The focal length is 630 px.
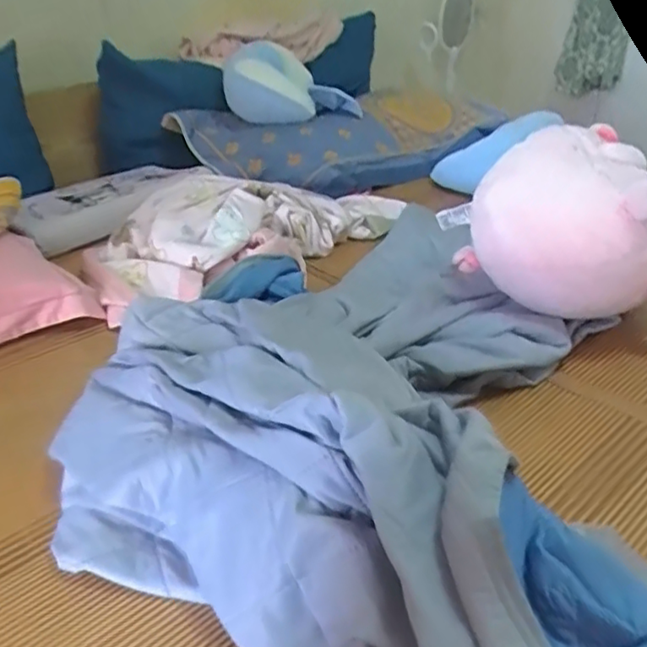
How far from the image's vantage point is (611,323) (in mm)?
841

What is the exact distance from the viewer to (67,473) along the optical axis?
61.0 cm

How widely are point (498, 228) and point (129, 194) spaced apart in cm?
74.7

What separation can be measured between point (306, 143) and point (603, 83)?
1386 millimetres

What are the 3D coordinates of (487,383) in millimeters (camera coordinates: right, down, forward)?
(190, 70, 727)

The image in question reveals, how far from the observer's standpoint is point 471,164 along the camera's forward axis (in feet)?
4.350

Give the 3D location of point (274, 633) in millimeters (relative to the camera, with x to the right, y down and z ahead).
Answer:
(-36, 227, 460)

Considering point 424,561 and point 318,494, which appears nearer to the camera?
point 424,561

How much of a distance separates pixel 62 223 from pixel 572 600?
3.564 feet

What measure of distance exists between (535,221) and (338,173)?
0.618 metres

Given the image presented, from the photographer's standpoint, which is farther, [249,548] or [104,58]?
[104,58]

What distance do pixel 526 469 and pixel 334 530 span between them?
10.14 inches

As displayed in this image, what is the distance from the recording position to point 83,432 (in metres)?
0.635

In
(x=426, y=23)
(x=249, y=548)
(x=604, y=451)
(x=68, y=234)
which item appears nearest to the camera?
(x=249, y=548)

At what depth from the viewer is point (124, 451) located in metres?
0.607

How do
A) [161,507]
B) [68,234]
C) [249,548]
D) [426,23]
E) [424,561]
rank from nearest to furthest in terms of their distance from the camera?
[424,561] → [249,548] → [161,507] → [68,234] → [426,23]

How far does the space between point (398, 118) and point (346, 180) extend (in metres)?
0.198

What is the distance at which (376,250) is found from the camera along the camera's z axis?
3.369ft

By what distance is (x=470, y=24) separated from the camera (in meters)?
2.183

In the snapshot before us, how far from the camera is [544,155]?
0.780 meters

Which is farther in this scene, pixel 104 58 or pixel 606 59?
pixel 606 59

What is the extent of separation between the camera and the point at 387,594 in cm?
43.5

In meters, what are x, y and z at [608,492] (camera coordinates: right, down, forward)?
(0.274, 0.163, 0.604)
